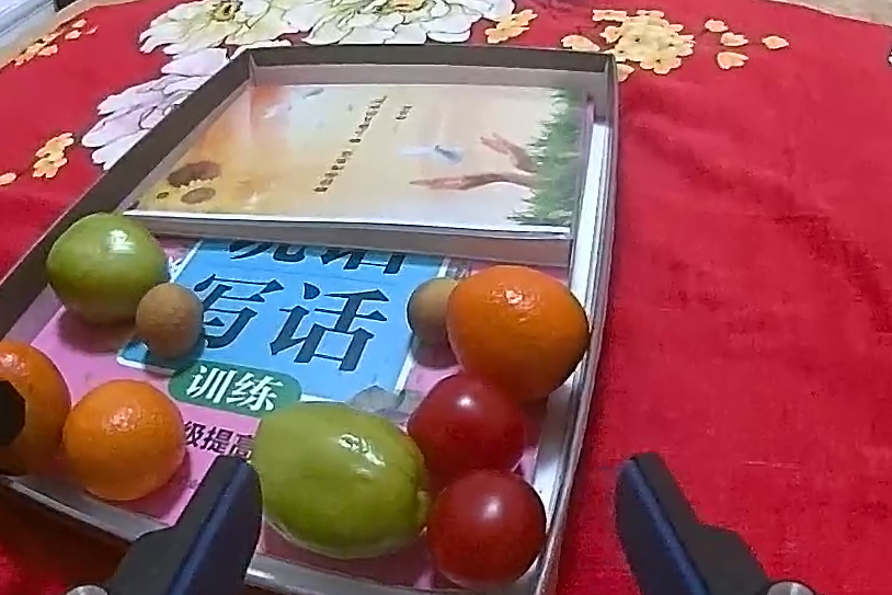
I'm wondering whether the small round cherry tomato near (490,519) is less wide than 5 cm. Yes
